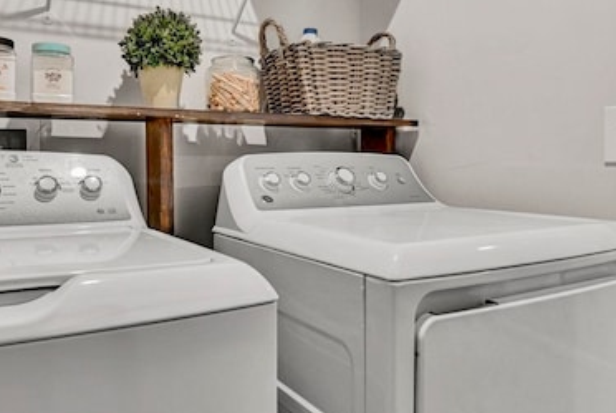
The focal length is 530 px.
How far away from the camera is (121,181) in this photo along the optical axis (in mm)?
1117

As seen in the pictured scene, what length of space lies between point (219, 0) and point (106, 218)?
2.98ft

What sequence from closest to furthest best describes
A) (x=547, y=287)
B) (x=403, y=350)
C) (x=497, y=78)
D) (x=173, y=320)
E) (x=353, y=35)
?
(x=173, y=320) < (x=403, y=350) < (x=547, y=287) < (x=497, y=78) < (x=353, y=35)

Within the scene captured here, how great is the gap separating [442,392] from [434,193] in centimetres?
93

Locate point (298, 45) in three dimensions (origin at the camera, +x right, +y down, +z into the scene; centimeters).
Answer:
(-3, -44, 143)

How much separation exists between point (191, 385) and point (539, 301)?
61 cm

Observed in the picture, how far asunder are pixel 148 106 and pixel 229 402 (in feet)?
2.76

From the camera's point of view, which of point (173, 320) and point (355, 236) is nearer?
point (173, 320)

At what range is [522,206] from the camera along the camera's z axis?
1.44 meters

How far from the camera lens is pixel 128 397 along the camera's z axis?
58 centimetres

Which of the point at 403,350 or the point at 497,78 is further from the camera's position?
the point at 497,78

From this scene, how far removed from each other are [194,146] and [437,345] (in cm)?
102

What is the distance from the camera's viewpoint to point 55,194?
102 centimetres

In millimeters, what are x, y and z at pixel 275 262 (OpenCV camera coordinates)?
(-67, 110, 1051)

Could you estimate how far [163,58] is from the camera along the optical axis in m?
1.28

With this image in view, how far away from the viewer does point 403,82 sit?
5.87 ft

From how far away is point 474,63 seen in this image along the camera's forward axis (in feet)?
5.07

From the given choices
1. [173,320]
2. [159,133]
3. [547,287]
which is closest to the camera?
[173,320]

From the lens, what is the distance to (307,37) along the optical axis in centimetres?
147

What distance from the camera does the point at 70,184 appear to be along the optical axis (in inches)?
41.2

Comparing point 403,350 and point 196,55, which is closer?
point 403,350

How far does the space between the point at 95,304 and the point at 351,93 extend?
1.08 meters

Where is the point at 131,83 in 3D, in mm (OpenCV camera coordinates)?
(-516, -358, 1482)
